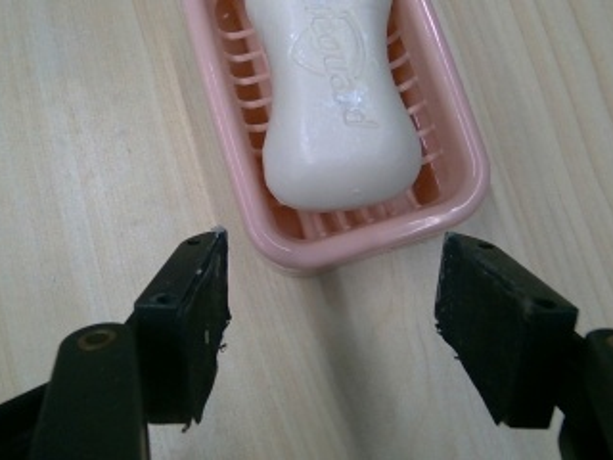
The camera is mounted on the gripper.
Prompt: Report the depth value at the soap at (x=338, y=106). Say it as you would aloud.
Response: Twelve centimetres

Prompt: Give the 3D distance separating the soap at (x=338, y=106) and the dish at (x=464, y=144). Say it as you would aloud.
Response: Five centimetres

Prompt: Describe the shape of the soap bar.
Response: It is an elongated bar with rounded ends and a narrower middle.

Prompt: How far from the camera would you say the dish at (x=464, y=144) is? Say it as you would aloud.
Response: Fourteen centimetres

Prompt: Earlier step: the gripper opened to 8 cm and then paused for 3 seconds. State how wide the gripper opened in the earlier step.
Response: The gripper opened to 8 cm.

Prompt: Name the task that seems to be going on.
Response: Possibly picking up the soap or its dish.

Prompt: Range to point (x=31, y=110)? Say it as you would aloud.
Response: Seventeen centimetres

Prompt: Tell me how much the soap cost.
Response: Can't tell from the photo.

